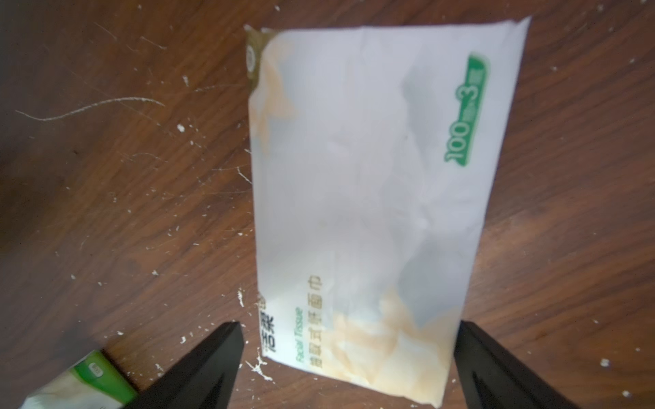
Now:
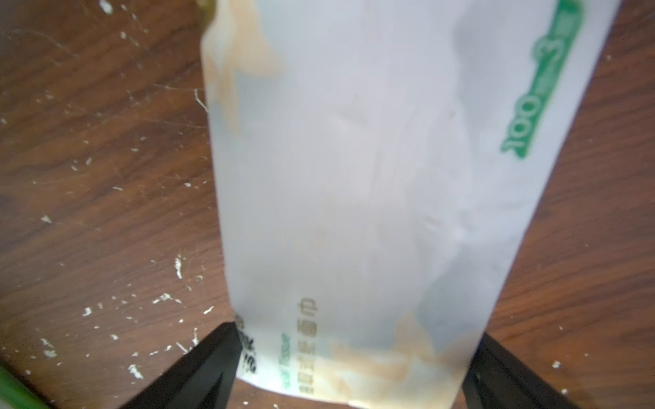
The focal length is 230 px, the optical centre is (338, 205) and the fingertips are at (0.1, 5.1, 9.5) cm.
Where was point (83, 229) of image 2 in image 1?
[177, 276]
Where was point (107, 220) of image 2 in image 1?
[191, 268]
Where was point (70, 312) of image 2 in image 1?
[172, 341]
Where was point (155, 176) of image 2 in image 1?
[218, 231]
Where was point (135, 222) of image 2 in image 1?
[209, 266]
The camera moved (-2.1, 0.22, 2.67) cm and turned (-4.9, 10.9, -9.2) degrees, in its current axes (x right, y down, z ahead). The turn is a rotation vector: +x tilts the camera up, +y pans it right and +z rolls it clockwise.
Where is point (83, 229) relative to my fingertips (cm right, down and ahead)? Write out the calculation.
Same point in image 1: (177, 276)
Lens distortion: small
With the camera's turn undone = (177, 276) rotated by (4.9, -10.9, 9.2) degrees = (95, 231)
Disparity in x = 95 - 83 = 12 px
Pixels from centre = 95 - 338 = -243 px
Depth = (focal length * move right - pixels from centre * move ahead) / disparity = (230 * (-2.1) - (-243) * 2.67) / 12 = (-483 - (-648.81)) / 12 = 165.81 / 12 = 13.8 cm
Right of the camera = (x - centre x) * depth / focal length = (83 - 338) * 13.8 / 230 = -15.3 cm
Down from the camera = (y - centre y) * depth / focal length = (229 - 205) * 13.8 / 230 = 1.4 cm
From the fingertips = (right, down, depth) - fingertips = (-15.3, 1.4, 13.8) - (0.1, 5.1, 9.5) = (-15.4, -3.7, 4.3) cm
Between the fingers? no
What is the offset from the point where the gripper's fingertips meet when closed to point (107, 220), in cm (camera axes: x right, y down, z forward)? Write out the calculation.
Same point in image 1: (191, 268)
Lens distortion: small
With the camera's turn undone = (191, 268) rotated by (4.9, -10.9, 9.2) degrees = (115, 224)
Disparity in x = 115 - 107 = 8 px, too small to triangulate
Depth ≈ 13.3 cm
Right of the camera ≈ -13.5 cm
Down from the camera ≈ 0.8 cm
From the fingertips = (right, down, depth) - fingertips = (-13.5, 0.8, 13.3) - (0.1, 5.1, 9.5) = (-13.6, -4.3, 3.8) cm
Between the fingers? no
